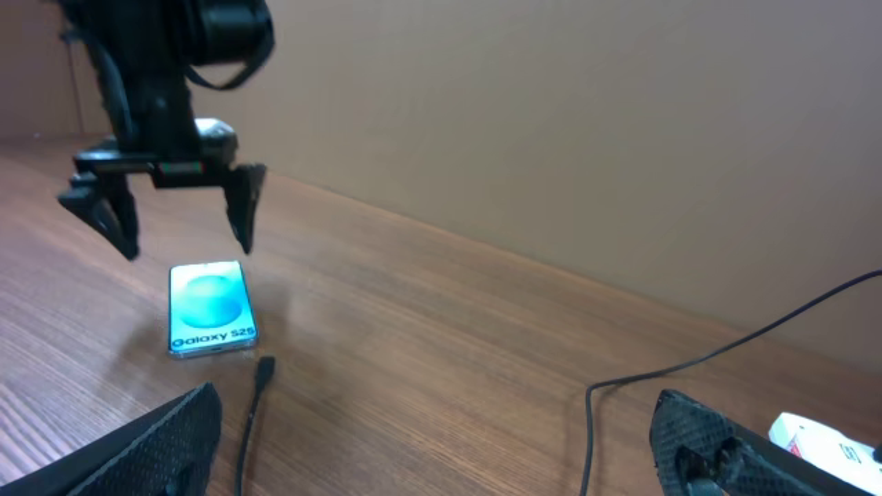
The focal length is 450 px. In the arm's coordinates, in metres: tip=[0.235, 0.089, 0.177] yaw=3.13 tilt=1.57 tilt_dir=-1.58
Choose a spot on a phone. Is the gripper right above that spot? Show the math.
Phone: at (212, 325)
Going straight down, the gripper lands: below the picture
Offset right in the picture ≈ -0.171 m
Offset up in the picture ≈ 0.252 m
Picture right, in the arm's axes = (cos(yaw), sin(yaw)) = (cos(3.13), sin(3.13)) = (-1.000, 0.012)
Picture up, in the arm's axes = (-sin(yaw), cos(yaw)) = (-0.012, -1.000)
Move = offset right · picture right + offset up · picture up = -0.171 · (-1.000, 0.012) + 0.252 · (-0.012, -1.000) = (0.168, -0.254) m
New position = tip + move = (0.235, 0.089) + (0.168, -0.254) = (0.403, -0.165) m
Length of the move = √(0.168² + (-0.254)²) = 0.305 m
Lined up (within 0.02 m)? 0.305 ≥ 0.02, so no
